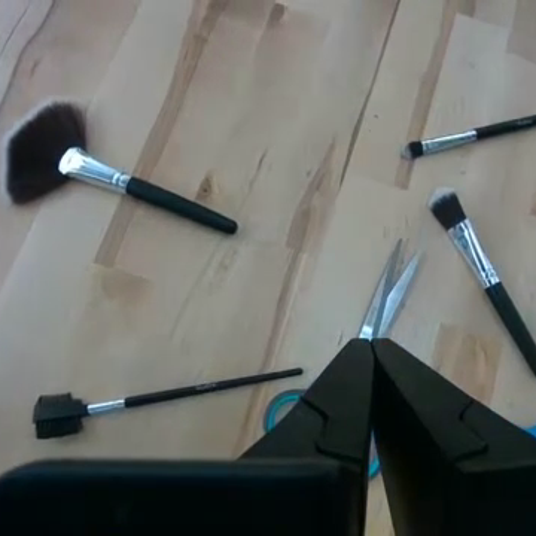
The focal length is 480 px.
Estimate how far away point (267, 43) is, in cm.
34.3
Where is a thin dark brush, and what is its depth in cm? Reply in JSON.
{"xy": [49, 133], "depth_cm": 30.3}
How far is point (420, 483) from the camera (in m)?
0.069
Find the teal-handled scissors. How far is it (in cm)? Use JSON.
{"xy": [393, 285], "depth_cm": 31.2}
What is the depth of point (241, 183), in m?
0.317
